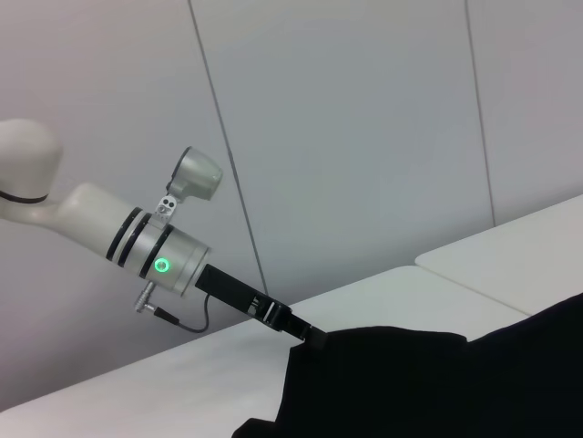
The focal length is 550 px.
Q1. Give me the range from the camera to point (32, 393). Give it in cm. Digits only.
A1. 78.2

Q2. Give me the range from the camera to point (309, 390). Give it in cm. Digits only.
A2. 55.7

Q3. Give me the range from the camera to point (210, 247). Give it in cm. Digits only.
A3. 81.6

